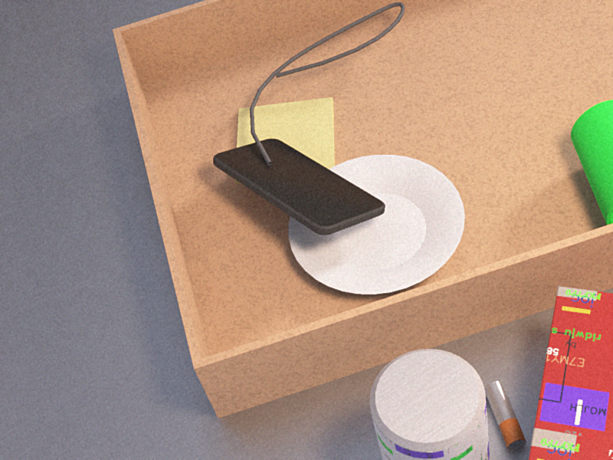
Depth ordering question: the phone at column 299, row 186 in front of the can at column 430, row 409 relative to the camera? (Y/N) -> N.
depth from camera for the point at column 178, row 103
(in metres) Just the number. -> 1.032
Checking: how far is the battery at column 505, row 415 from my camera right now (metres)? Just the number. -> 0.755
